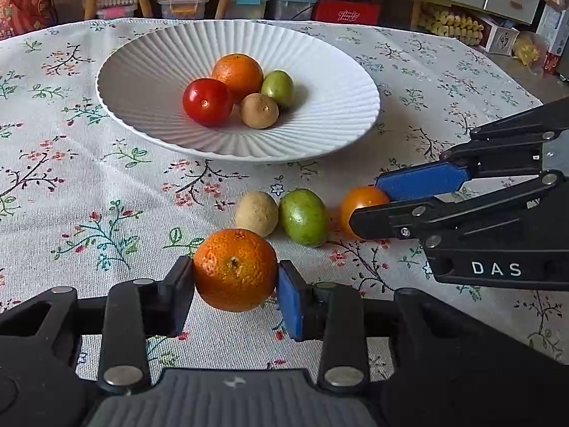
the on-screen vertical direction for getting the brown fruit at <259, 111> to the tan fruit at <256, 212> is down
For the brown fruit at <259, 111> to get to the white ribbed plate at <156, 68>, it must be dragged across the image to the left.
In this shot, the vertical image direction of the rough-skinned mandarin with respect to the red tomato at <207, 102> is down.
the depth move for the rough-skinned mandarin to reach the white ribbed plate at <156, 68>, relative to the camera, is farther
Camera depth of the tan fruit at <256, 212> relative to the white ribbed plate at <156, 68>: closer.
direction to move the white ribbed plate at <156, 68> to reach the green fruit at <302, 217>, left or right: right
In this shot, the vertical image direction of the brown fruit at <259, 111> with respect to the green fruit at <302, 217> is up.
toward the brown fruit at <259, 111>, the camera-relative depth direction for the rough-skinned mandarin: farther
